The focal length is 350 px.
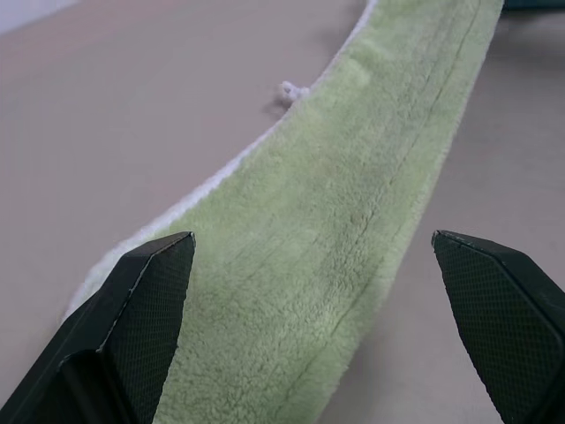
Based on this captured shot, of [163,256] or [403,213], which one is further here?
[403,213]

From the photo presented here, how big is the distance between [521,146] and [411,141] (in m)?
0.07

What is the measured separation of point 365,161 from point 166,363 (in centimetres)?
13.4

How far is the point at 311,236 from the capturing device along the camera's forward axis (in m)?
0.15

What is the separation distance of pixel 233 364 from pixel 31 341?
10.2 cm

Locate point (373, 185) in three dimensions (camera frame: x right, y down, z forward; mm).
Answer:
(43, -13, 166)

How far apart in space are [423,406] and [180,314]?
91mm

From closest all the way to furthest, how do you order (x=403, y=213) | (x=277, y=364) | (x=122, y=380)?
(x=122, y=380) < (x=277, y=364) < (x=403, y=213)

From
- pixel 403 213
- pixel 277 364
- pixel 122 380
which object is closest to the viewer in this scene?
pixel 122 380

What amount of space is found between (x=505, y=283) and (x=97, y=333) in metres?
0.08

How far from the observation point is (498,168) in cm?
18.8

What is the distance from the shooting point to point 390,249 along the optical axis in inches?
5.72

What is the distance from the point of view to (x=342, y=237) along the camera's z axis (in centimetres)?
14.7

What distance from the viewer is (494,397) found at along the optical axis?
0.07m

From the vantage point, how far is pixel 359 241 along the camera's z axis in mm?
146

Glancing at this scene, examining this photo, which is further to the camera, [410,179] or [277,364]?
[410,179]

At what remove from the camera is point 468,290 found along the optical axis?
8.5cm

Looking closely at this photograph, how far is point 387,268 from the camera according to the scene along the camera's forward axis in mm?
139

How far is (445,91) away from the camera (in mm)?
208

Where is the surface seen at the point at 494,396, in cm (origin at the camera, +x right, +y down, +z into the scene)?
(4.5, 3.9, 7.3)

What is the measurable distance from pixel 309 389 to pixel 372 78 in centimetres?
17.9

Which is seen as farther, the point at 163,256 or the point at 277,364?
the point at 277,364

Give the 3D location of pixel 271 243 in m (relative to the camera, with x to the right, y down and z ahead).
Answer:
(-0.005, 0.012, 0.144)
